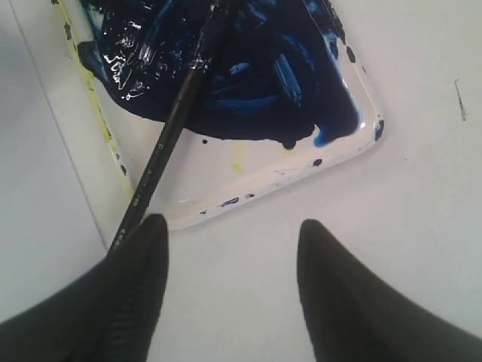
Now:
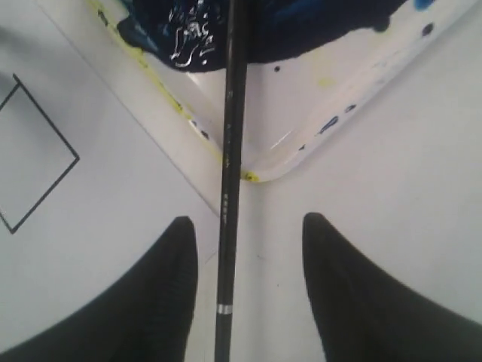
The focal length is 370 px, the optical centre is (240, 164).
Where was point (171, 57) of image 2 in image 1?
[116, 91]
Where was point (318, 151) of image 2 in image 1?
[213, 219]
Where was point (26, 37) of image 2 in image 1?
out of view
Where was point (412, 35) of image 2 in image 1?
[306, 161]
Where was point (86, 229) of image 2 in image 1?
out of view
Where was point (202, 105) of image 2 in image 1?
[131, 143]
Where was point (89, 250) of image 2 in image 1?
out of view
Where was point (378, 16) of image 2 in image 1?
[290, 137]
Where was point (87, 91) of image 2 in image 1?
[20, 83]
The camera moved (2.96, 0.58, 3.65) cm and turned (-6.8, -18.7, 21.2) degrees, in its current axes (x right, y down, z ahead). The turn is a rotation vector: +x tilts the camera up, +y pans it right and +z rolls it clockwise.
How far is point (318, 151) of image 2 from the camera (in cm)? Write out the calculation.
In image 1: (213, 219)
Lens distortion: small
Without the rotation = (213, 219) rotated by (6.8, 18.7, -21.2) degrees = (347, 160)
Disparity in x = 347 - 318 = 29 px
Pixels from centre = 347 - 240 = 107 px
Depth = (focal length * move right - pixels from centre * move ahead) / disparity = (370 * 2.96 - 107 * 3.65) / 29 = (1095.2 - 390.55) / 29 = 704.65 / 29 = 24.3 cm
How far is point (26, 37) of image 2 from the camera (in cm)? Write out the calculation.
In image 1: out of view, so can't triangulate
Depth: about 31.1 cm
